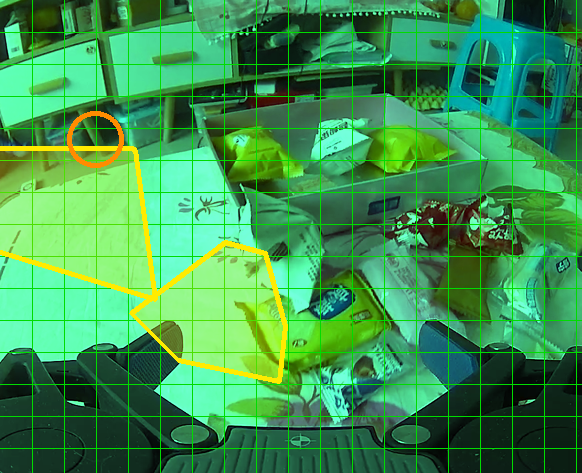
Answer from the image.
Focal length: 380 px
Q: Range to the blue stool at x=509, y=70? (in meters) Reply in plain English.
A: About 0.952 m from the camera.
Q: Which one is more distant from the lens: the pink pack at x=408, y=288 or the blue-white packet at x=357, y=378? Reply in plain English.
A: Probably the pink pack.
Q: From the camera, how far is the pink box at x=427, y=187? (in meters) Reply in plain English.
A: It's 0.324 m away.
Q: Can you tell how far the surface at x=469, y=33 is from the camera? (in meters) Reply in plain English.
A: About 1.085 m from the camera.
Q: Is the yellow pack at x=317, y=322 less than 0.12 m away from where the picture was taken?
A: No.
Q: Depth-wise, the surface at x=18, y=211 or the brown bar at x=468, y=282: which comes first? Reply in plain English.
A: That would be the brown bar at x=468, y=282.
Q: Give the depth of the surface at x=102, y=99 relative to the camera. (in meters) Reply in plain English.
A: 0.982 m or so.
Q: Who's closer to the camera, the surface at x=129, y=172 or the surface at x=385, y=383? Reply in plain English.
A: The surface at x=385, y=383 is closest.
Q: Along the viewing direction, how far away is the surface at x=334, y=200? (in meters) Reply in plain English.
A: Maybe 0.297 m.
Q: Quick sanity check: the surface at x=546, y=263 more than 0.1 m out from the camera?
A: Yes.
